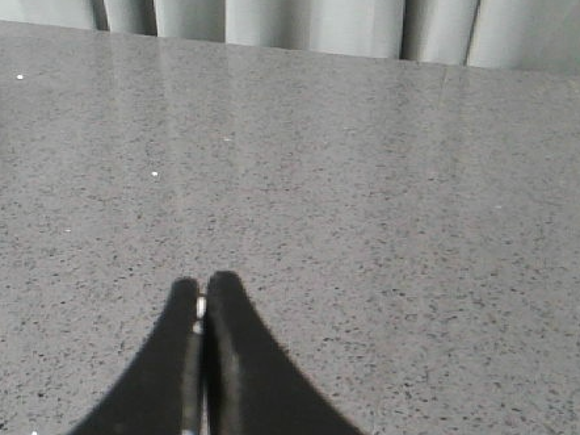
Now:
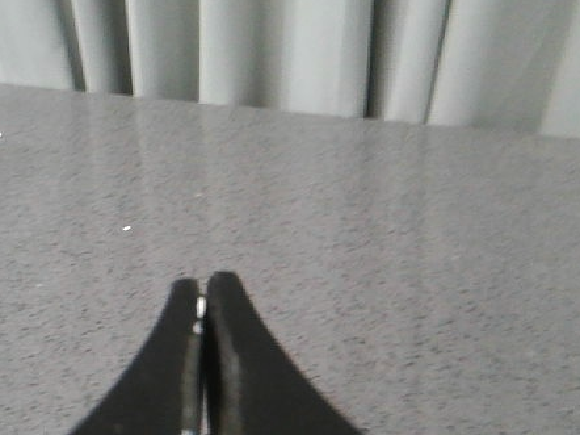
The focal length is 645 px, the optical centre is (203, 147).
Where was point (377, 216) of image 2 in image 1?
[415, 163]
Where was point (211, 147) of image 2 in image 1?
[240, 90]
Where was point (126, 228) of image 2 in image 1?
[154, 173]
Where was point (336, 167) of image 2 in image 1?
[371, 112]
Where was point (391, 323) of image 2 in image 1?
[432, 275]
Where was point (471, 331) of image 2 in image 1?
[517, 284]
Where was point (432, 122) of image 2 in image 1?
[472, 64]
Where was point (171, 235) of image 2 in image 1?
[201, 181]
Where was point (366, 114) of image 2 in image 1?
[402, 56]
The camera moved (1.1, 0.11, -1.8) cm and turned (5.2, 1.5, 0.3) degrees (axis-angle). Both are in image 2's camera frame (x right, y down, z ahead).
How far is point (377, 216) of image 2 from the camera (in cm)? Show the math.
Match in image 1: (415, 163)
Lens distortion: small
Corrected for the turn = (415, 163) rotated by (-5.2, -1.5, -0.3) degrees = (398, 220)
Parallax in x = 398 − 377 = 21 px
Pixels from centre = 398 − 203 = 195 px
Depth = (focal length × move right − pixels from centre × move ahead) ÷ parallax = (645 × 1.1 − 195 × (-1.8)) ÷ 21 = (709.5 − (-351)) ÷ 21 = 1060.5 ÷ 21 = 50.5 cm
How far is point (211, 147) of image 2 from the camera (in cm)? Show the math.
Match in image 1: (240, 90)
Lens distortion: small
Corrected for the turn = (240, 90) rotated by (-5.2, -1.5, -0.3) degrees = (223, 149)
Parallax in x = 223 − 211 = 12 px
Pixels from centre = 223 − 203 = 20 px
Depth = (focal length × move right − pixels from centre × move ahead) ÷ parallax = (645 × 1.1 − 20 × (-1.8)) ÷ 12 = (709.5 − (-36)) ÷ 12 = 745.5 ÷ 12 = 62.1 cm
